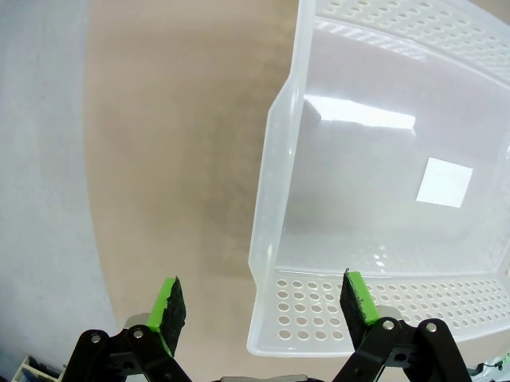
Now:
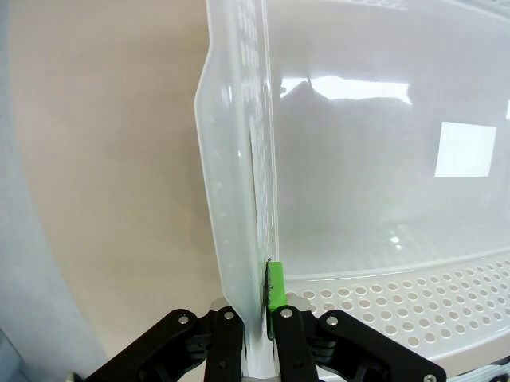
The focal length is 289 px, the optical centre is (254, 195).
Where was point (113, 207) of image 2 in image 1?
[201, 192]
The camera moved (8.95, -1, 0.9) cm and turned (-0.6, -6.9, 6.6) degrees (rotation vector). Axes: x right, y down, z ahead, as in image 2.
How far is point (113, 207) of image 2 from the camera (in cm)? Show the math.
In image 1: (201, 192)
Lens distortion: too large to triangulate
Depth ~ 19.4 cm
